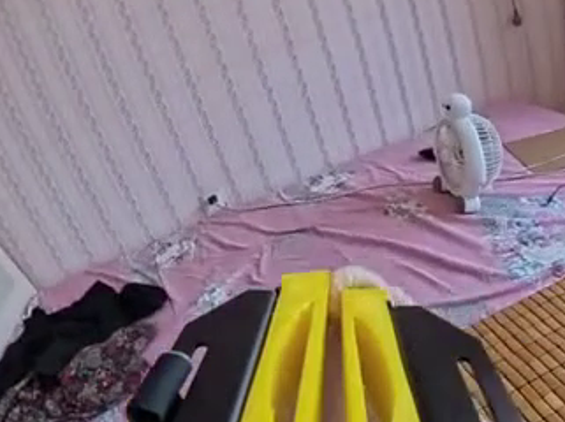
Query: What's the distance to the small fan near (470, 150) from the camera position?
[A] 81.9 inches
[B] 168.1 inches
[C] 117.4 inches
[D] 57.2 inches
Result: D
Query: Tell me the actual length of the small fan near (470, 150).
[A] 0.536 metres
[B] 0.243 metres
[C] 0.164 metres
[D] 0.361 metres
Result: D
